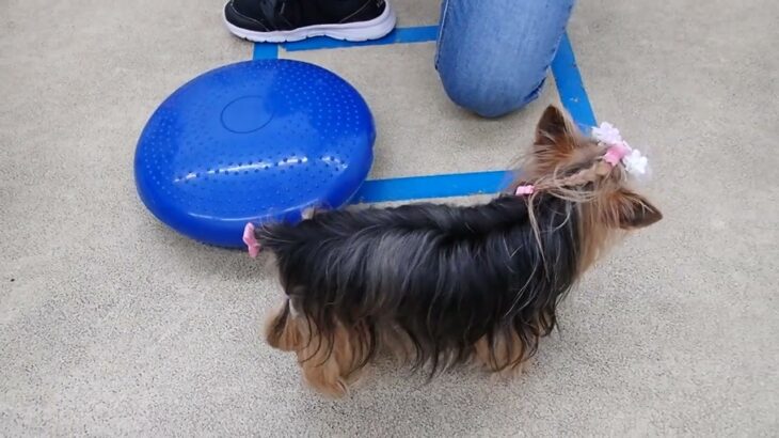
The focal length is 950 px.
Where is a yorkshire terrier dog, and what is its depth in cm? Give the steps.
Pixel: (452, 264)
Endpoints: (267, 338), (645, 165)
Size in the image = sqrt((645 - 267)^2 + (338 - 165)^2) = 416 px
Physical size: about 45.1 cm
Distance = focal length * physical size / size in the image = 950 * 45.1 / 416 = 103.0 cm
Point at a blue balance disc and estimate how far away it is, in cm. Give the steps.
Pixel: (253, 147)
Endpoints: (136, 182), (370, 115)
Size in the image = sqrt((370 - 136)^2 + (182 - 115)^2) = 243 px
Physical size: about 34.0 cm
Distance = focal length * physical size / size in the image = 950 * 34.0 / 243 = 132.9 cm
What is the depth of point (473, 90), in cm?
147.1
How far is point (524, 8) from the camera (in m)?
1.383
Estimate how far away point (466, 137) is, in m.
1.524
